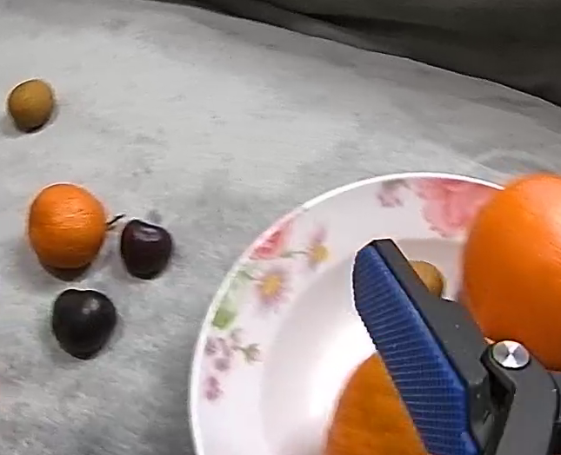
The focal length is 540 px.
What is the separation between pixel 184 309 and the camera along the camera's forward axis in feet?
0.728

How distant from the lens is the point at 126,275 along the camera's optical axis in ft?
0.753

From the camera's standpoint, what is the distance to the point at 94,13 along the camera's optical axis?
1.119 ft

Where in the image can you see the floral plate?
[250,307]

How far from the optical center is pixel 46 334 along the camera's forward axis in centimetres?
20.7

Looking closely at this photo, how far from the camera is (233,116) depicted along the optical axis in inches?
11.34

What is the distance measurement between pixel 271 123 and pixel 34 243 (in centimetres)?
14.0

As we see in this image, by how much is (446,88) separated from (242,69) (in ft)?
0.416

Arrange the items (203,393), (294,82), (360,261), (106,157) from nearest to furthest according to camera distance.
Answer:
(360,261)
(203,393)
(106,157)
(294,82)

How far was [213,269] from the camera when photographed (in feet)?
0.769

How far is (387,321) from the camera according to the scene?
10.9 centimetres

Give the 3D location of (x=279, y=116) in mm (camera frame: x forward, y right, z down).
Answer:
(289, 0, -60)

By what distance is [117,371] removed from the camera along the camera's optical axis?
7.95 inches

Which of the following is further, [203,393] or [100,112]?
[100,112]

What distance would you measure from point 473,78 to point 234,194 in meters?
0.173

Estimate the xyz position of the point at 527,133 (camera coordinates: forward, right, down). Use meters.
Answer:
(0.288, 0.146, -0.046)

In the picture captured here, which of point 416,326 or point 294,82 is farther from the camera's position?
point 294,82

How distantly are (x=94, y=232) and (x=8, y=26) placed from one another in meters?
0.220
